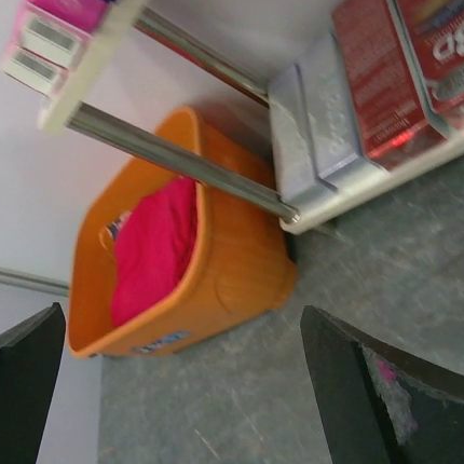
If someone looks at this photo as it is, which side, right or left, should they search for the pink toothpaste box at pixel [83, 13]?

left

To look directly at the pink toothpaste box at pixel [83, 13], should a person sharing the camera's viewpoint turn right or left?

left

